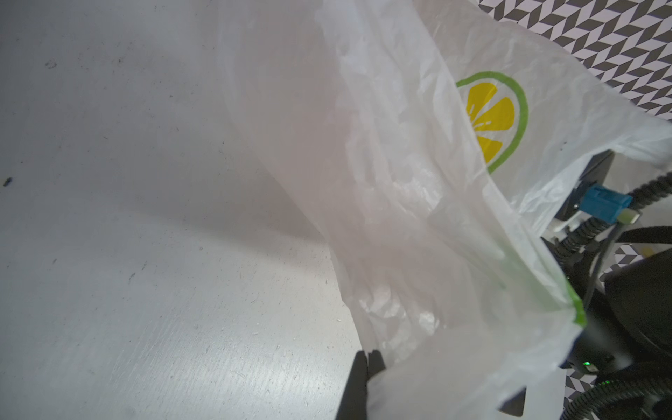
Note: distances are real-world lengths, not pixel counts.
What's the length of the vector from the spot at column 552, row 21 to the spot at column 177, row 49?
601 millimeters

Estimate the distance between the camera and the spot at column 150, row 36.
183 millimeters

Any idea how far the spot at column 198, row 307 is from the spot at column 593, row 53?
739 millimeters

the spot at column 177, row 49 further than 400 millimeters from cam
no

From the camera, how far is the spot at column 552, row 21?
427 millimeters

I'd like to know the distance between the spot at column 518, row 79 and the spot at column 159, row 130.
246 millimeters

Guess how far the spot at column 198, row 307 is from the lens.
186 millimeters

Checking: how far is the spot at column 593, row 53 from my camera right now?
448 millimeters

